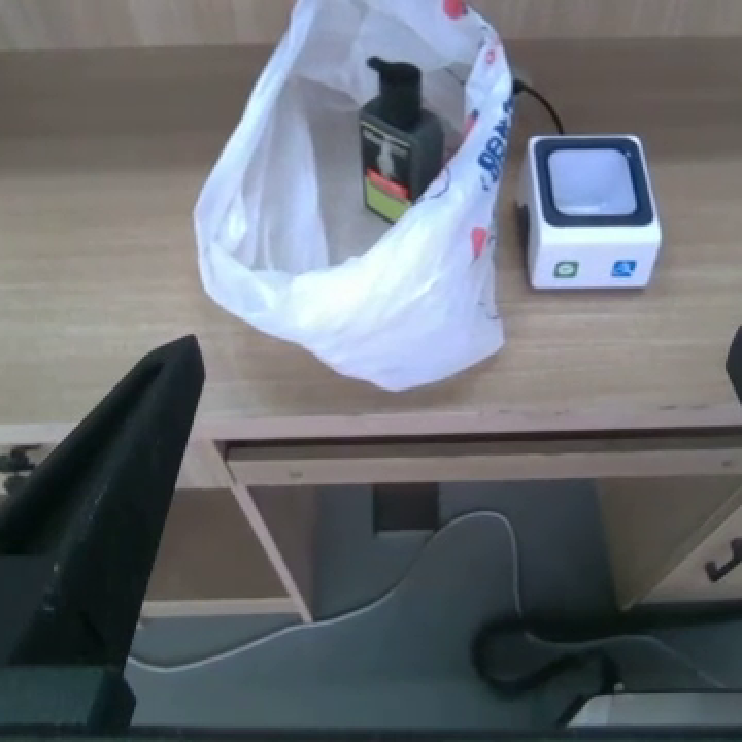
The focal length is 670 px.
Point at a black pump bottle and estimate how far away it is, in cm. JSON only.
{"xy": [398, 141], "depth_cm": 51.0}
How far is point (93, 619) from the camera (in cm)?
8.6
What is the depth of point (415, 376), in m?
0.461
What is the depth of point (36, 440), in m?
0.492
